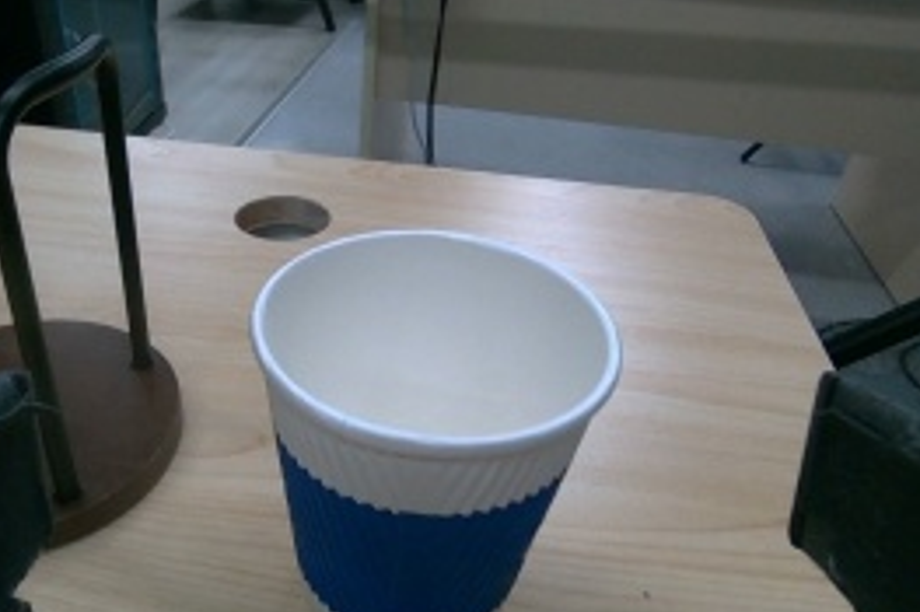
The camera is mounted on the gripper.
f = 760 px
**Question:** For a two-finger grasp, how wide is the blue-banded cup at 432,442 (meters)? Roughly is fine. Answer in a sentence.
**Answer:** A gripper closing on the blue-banded cup at 432,442 needs an opening of about 0.07 m.

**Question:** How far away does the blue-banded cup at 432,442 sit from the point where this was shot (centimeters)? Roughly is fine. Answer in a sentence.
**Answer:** In this image, the depth of the blue-banded cup at 432,442 is roughly 13 cm.

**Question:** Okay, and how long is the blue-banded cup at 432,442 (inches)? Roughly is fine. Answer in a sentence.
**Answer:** Lengthwise, the blue-banded cup at 432,442 comes in at around 4 in.

